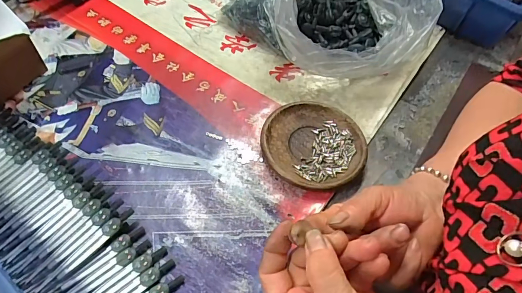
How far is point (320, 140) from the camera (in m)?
0.402
